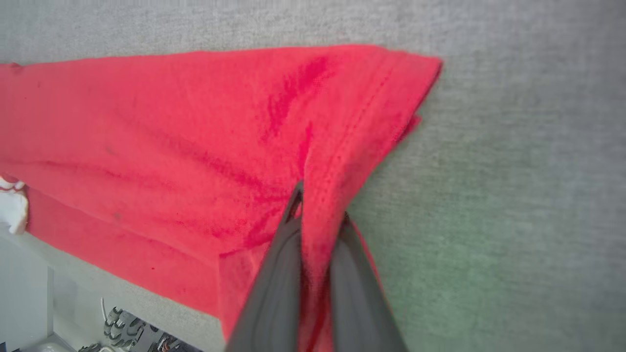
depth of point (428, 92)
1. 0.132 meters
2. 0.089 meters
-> 2
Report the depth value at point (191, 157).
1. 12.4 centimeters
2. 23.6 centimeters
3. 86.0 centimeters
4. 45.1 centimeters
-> 1
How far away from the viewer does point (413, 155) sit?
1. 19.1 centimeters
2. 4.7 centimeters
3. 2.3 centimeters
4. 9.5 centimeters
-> 4
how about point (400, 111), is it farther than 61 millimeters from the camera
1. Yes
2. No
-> 1
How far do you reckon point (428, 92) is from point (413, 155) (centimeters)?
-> 2.4 centimeters
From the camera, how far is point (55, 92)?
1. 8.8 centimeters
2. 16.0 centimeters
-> 2
